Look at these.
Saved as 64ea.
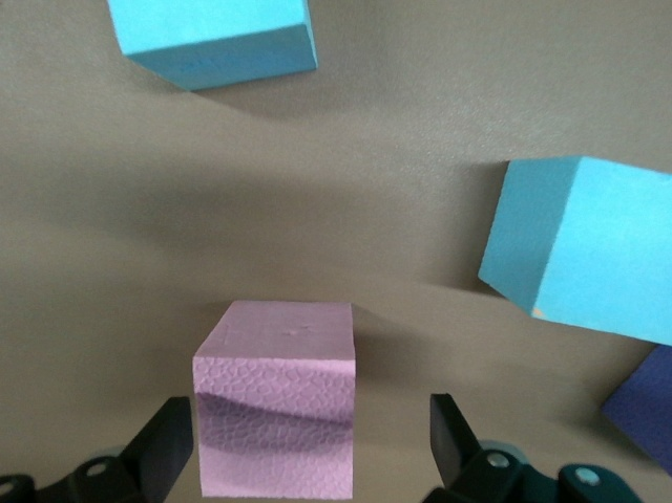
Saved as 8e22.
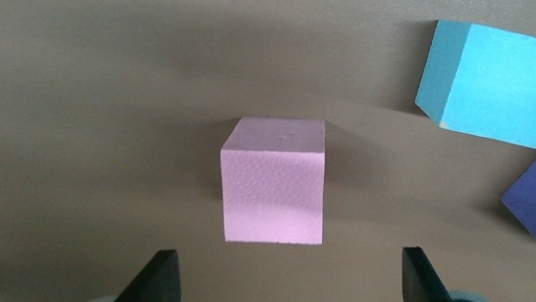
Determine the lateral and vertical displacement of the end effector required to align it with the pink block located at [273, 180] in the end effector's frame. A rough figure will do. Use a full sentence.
Aiming the tool tip at the pink block located at [273, 180] without moving forward requires 1 cm to the left and 2 cm up.

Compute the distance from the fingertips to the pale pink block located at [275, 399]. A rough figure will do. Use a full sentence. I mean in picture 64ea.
From the fingertips, the distance to the pale pink block located at [275, 399] comes to 3 cm.

